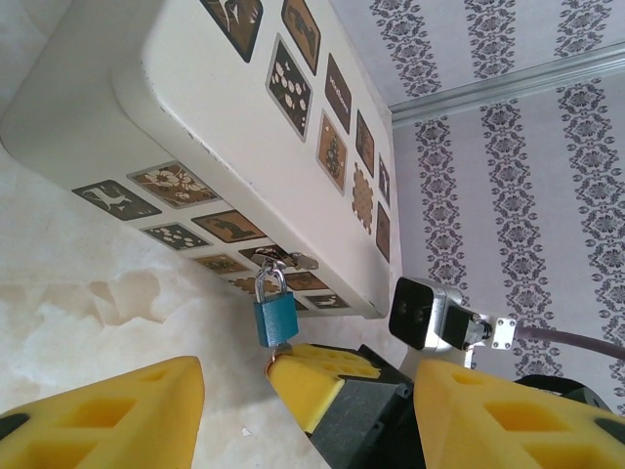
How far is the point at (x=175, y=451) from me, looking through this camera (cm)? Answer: 8
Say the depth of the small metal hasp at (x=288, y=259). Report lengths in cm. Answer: 20
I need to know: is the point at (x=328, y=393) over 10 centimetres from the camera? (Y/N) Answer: Y
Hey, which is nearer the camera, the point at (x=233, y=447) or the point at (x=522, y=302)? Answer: point at (x=233, y=447)
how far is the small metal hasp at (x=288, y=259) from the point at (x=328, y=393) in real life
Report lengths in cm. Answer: 7
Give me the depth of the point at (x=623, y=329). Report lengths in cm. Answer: 61
